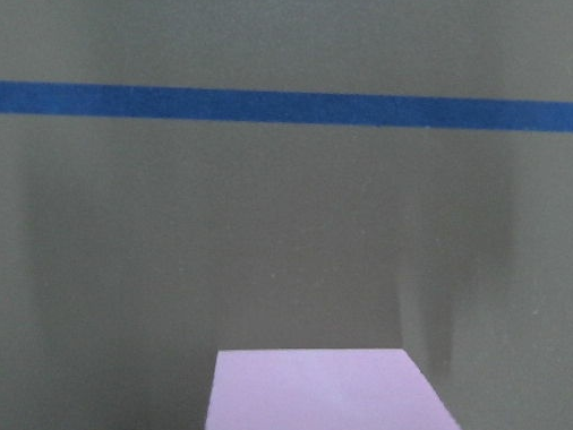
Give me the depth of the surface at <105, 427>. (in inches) approximately 7.1 in
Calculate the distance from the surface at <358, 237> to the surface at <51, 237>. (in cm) approximately 9.9 cm
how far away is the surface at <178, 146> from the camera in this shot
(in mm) approximately 166 mm
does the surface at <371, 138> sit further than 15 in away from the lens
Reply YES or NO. NO
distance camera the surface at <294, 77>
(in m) approximately 0.165 m
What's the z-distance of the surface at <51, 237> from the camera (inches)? approximately 6.6 in
